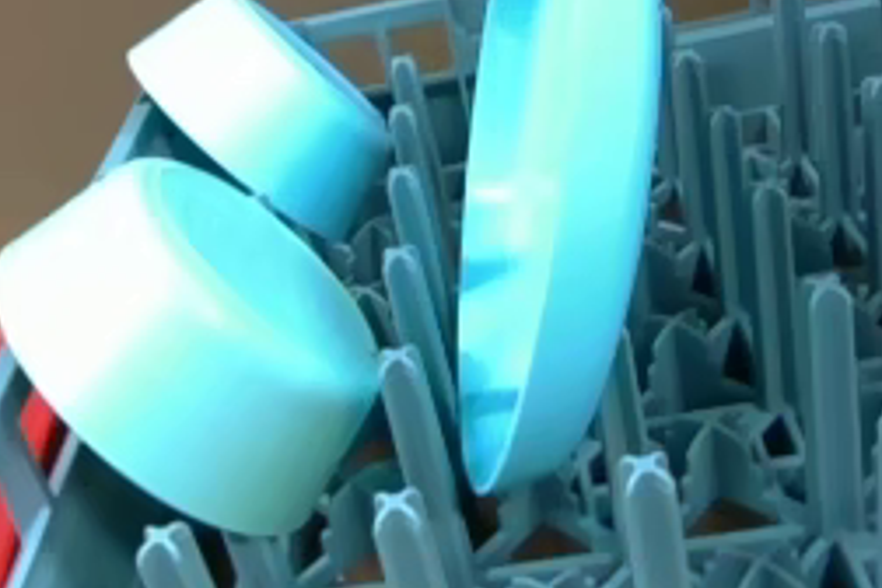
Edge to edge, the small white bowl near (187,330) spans 10 centimetres.
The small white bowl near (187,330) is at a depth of 28 centimetres.
